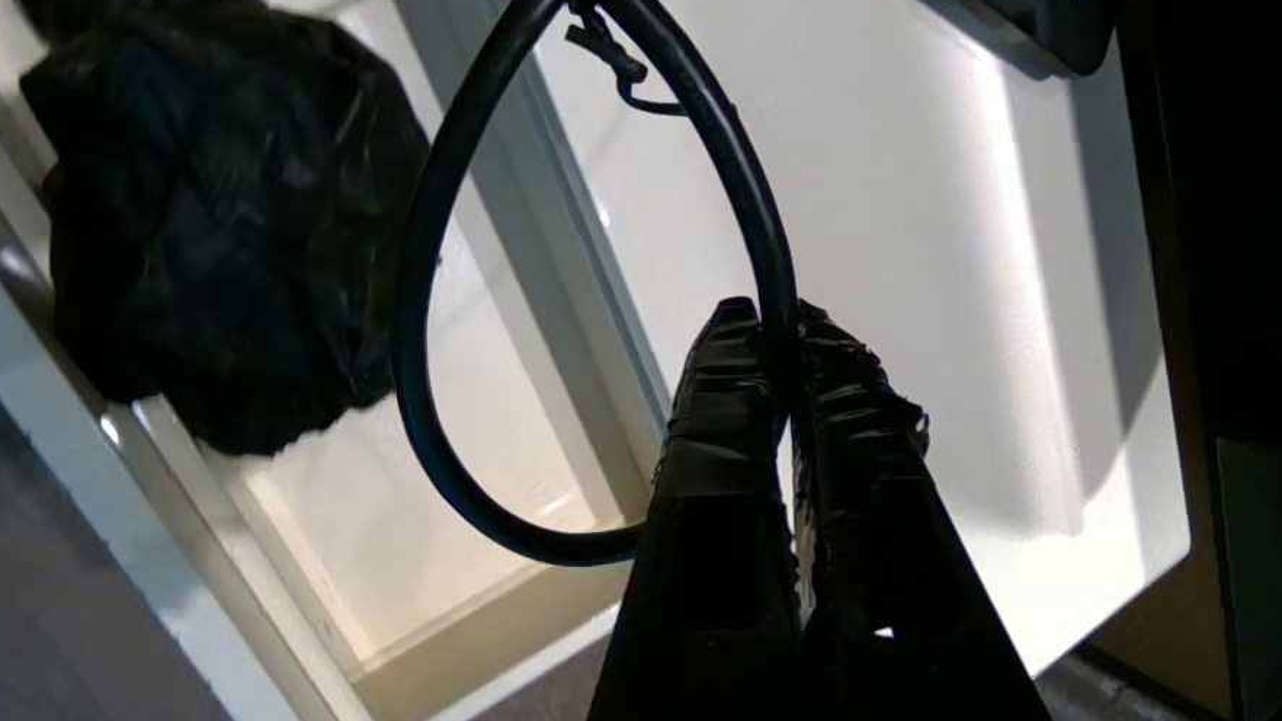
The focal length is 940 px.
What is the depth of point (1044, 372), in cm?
49.1
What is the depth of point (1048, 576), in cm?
53.2
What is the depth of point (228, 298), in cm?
33.6
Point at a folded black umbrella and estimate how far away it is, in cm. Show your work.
Pixel: (204, 214)
Edges: (49, 176), (412, 109)
Size in the image = sqrt((412 - 49)^2 + (176 - 109)^2) = 369 px
Actual size ≈ 13.2 cm
Depth = focal length * actual size / size in the image = 940 * 13.2 / 369 = 33.6 cm
